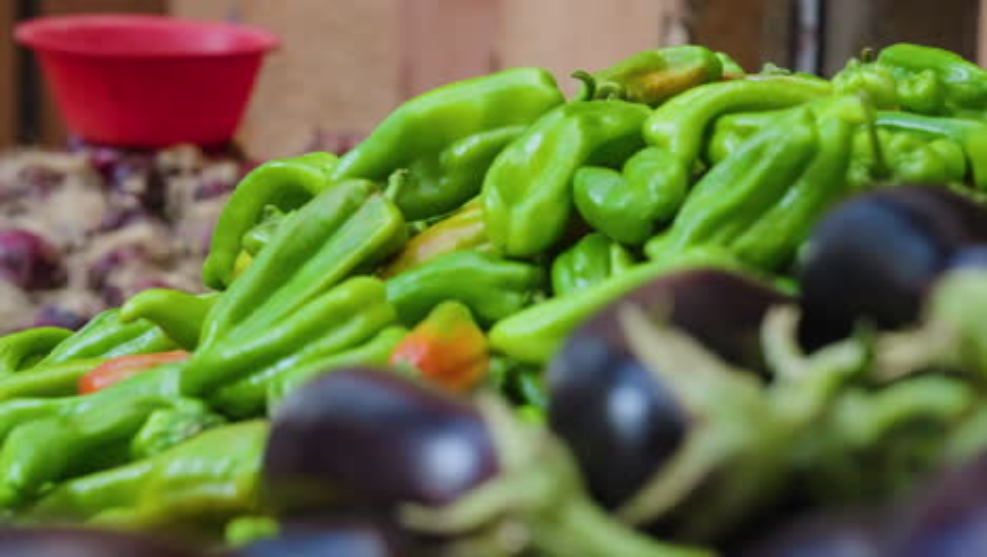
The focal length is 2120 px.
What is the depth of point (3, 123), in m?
2.940
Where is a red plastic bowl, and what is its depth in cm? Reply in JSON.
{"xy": [148, 77], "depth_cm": 221.3}
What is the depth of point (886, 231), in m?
1.001
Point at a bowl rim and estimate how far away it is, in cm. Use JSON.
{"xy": [127, 20], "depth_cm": 239.0}
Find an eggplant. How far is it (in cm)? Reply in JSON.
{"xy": [633, 393], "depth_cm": 95.1}
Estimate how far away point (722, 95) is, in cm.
124.6
